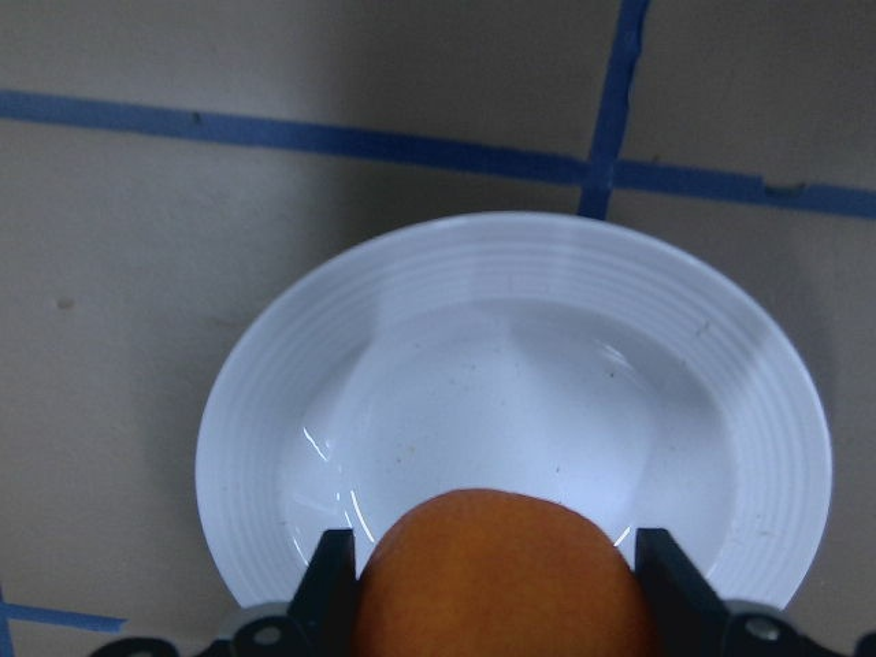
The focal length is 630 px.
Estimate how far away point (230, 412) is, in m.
0.218
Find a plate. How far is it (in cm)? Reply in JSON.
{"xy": [561, 359], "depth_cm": 22.6}
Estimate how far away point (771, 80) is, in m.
0.203
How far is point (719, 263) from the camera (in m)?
0.226
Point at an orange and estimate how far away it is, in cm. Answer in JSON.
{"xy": [482, 574], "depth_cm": 13.0}
